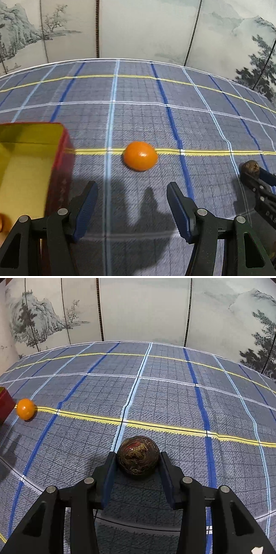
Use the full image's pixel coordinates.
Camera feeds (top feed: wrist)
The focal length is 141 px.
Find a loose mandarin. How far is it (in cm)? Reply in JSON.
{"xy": [140, 156], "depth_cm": 15.6}
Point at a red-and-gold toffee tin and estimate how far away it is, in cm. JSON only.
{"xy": [16, 171], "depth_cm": 15.3}
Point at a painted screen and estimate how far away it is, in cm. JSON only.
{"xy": [142, 25], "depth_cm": 50.4}
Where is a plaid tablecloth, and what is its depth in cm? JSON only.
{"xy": [131, 111], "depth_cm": 23.8}
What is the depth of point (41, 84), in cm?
28.3
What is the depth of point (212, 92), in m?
0.321
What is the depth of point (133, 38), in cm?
56.4
